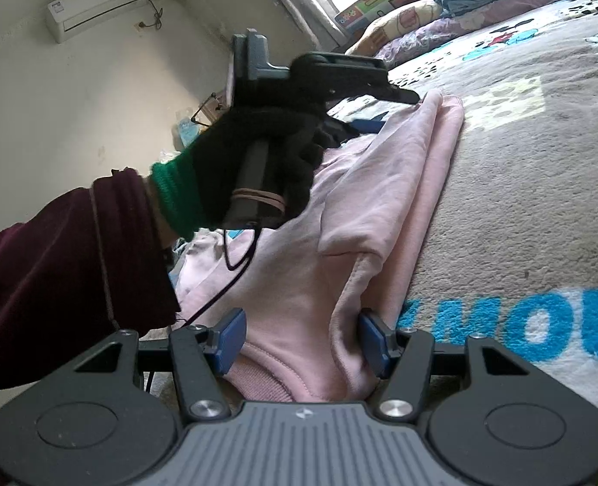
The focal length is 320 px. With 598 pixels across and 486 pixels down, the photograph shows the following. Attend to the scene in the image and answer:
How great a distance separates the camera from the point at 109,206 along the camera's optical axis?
0.209 metres

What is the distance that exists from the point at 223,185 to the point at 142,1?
2617mm

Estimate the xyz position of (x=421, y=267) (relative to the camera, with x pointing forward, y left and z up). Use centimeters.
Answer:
(16.1, -6.5, -1.3)

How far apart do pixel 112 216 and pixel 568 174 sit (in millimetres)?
295

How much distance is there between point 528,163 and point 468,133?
0.326 ft

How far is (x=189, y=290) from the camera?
36.8 cm

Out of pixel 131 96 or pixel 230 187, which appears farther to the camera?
pixel 131 96

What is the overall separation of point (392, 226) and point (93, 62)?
7.773 ft

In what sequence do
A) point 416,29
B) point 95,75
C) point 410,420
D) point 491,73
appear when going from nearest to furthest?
point 410,420
point 491,73
point 416,29
point 95,75

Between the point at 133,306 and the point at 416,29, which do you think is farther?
the point at 416,29

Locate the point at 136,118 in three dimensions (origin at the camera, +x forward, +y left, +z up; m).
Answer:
(1.774, 1.045, 0.800)

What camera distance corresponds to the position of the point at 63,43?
56.90 inches

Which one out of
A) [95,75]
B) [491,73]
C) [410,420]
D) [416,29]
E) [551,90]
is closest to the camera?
[410,420]

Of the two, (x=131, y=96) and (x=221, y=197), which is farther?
(x=131, y=96)

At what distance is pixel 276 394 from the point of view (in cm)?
14.6

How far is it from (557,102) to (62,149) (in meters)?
2.138

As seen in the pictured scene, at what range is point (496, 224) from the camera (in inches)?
5.61

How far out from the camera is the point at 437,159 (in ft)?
0.710

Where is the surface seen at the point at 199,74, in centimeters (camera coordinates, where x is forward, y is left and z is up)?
(203.3, 72.5, 122.2)

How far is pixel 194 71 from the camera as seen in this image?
2013 mm

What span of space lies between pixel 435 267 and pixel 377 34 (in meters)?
1.434

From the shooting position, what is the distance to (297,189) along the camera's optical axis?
24.7cm

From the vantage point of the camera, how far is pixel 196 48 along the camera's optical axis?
203.1cm
